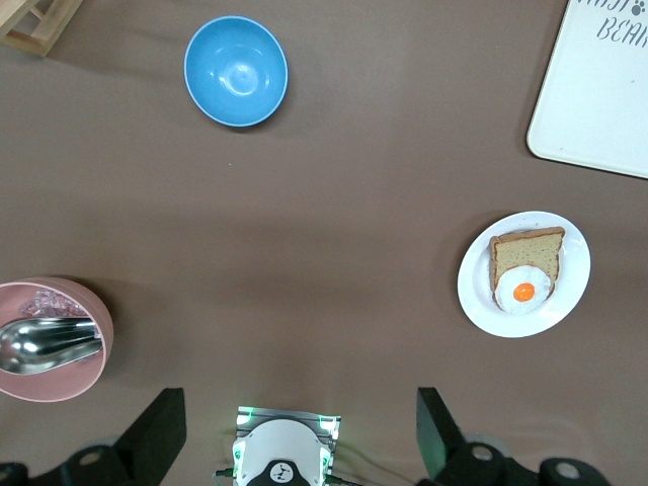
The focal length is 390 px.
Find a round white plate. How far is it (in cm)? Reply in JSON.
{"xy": [482, 311], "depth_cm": 67.7}
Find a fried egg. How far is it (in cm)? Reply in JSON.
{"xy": [522, 289], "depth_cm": 65.0}
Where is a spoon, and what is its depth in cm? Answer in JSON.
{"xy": [36, 344], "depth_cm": 60.0}
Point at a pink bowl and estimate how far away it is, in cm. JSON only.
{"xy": [59, 384], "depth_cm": 61.5}
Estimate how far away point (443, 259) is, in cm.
66.3
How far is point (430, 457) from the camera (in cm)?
12.8
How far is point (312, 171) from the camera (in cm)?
60.9
